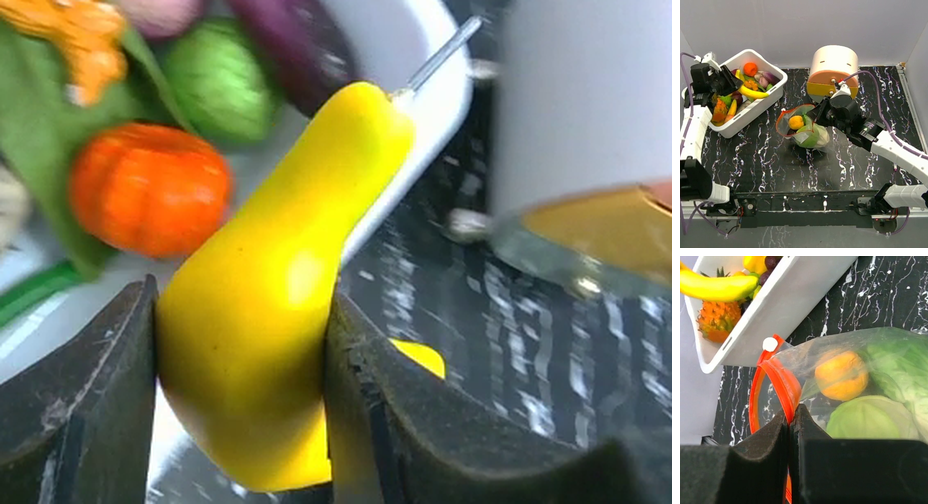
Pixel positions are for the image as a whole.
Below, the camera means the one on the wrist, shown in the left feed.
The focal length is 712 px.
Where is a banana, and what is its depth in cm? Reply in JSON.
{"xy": [275, 272], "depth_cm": 11.8}
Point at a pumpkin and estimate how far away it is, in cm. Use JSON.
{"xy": [152, 186], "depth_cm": 31.9}
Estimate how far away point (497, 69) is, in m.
0.513
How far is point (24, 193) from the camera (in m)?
0.341
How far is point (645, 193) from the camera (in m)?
0.364
